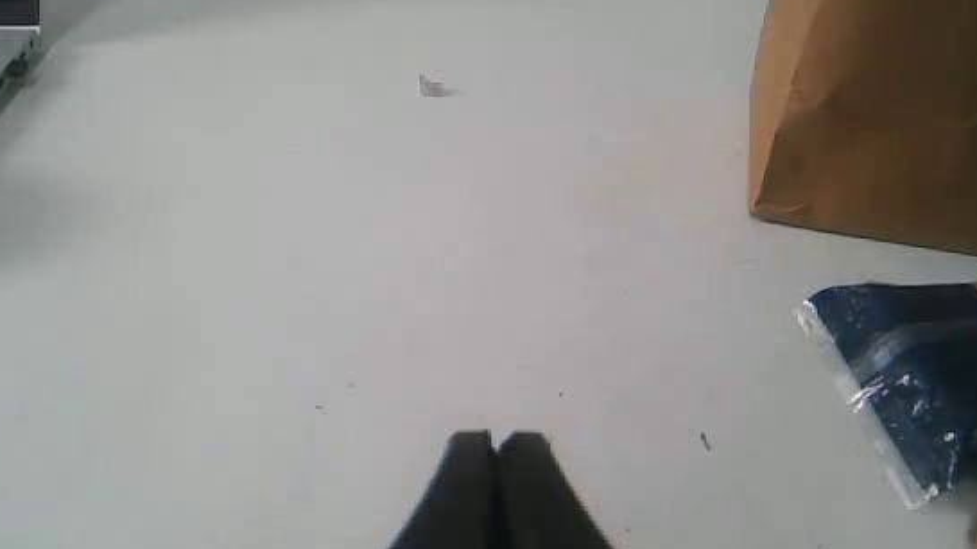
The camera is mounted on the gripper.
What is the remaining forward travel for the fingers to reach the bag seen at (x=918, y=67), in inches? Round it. about 10 in
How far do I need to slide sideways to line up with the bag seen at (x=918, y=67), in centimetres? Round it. 17 cm right
